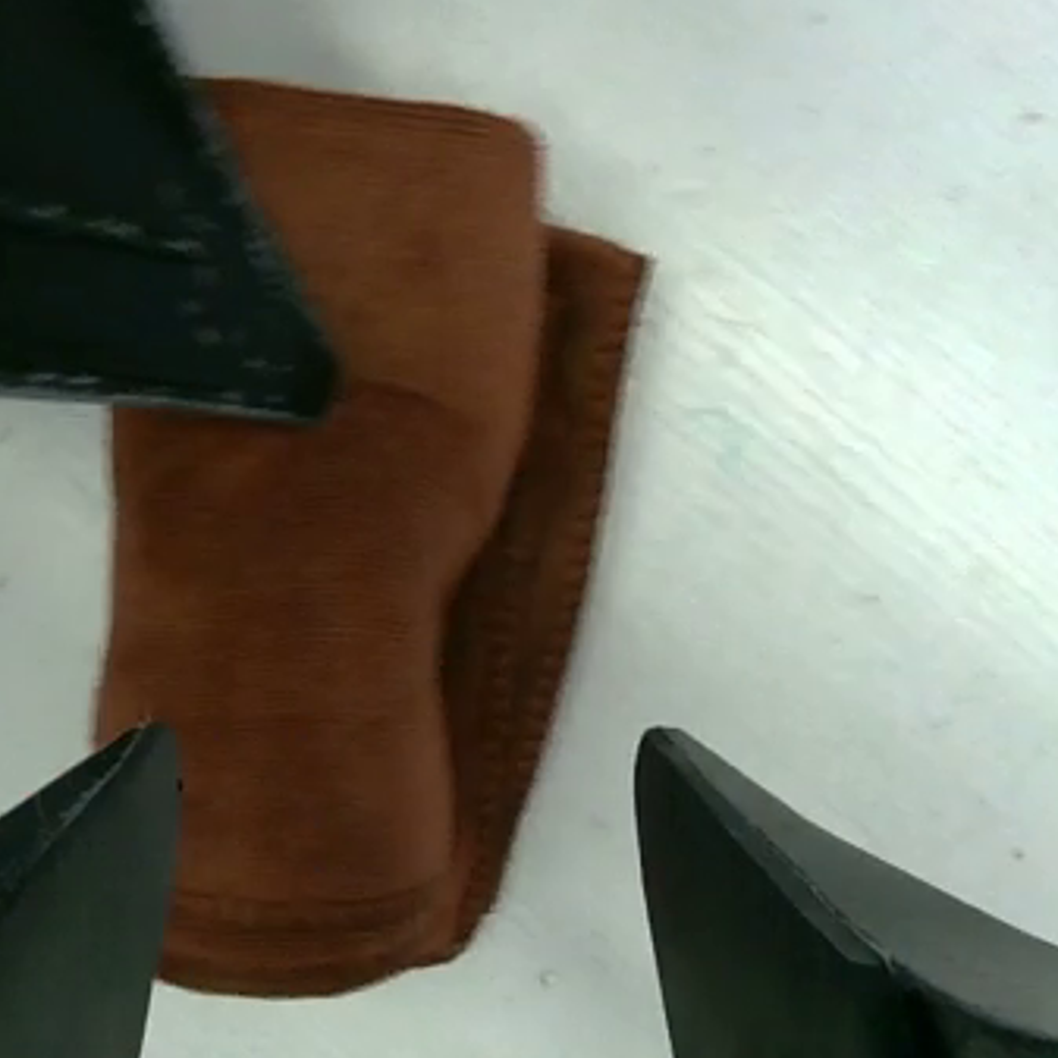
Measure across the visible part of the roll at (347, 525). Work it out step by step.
True size: about 14.9 cm
Opposite edges: (262, 997), (423, 104)
Apparent size = sqrt((423 - 262)^2 + (997 - 104)^2) = 907 px
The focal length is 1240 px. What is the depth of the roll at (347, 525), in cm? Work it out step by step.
Depth = focal length * true size / apparent size = 1240 * 14.9 / 907 = 20.4 cm
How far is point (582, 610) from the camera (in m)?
0.254
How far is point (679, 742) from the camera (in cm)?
13.9
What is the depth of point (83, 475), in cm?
26.2
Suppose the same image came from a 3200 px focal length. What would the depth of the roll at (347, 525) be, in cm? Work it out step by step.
Depth = focal length * true size / apparent size = 3200 * 14.9 / 907 = 52.6 cm
